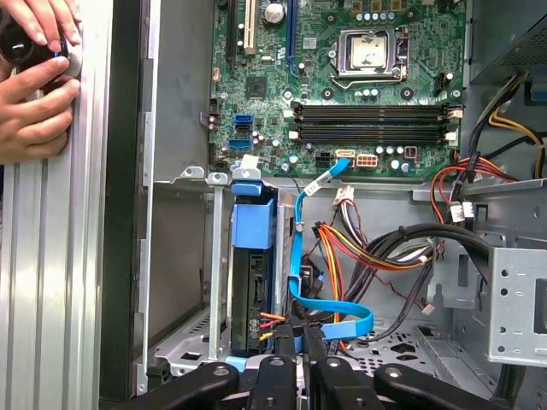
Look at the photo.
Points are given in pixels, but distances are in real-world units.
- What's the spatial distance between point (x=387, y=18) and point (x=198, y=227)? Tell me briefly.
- The distance is about 28.3 cm.
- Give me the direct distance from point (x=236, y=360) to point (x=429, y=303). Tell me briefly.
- They're about 22.0 cm apart.
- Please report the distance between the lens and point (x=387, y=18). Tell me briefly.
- Somewhere near 33.0 cm.
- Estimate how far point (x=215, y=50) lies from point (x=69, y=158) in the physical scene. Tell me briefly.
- It's about 22.0 cm.
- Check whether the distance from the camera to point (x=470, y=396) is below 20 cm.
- yes
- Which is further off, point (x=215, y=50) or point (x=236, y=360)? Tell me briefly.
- That's point (x=215, y=50).
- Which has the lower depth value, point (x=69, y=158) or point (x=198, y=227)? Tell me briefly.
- point (x=198, y=227)
